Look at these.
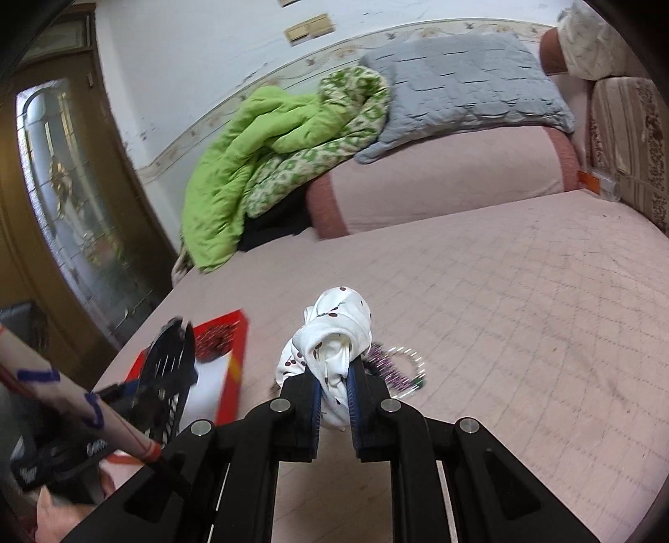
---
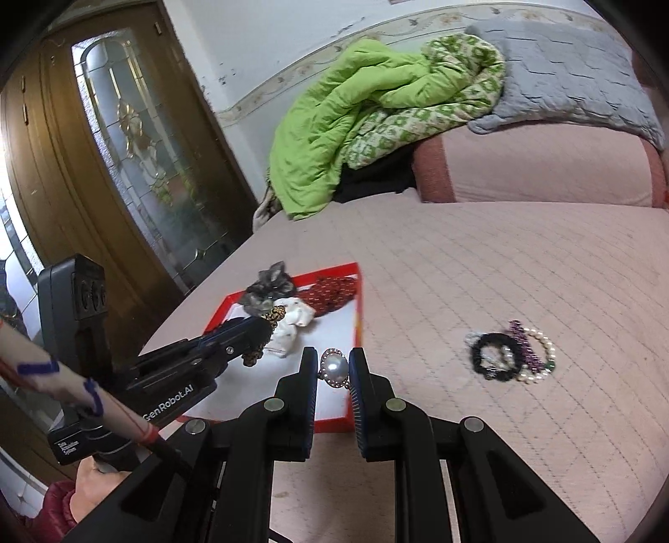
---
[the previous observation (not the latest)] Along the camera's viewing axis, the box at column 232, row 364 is 307 mm out.
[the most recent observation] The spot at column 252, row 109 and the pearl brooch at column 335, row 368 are 1284 mm apart.
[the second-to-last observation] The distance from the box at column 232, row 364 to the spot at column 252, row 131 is 666 mm.
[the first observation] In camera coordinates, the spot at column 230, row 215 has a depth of 748 mm.
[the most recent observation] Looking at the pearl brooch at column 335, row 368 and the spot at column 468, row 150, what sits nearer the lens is the pearl brooch at column 335, row 368.
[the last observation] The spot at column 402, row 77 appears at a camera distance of 497 mm.
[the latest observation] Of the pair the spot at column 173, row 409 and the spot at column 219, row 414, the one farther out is the spot at column 219, row 414.
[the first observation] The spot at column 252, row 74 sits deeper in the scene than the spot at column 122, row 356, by 167 mm.
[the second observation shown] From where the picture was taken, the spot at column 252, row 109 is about 965 mm away.
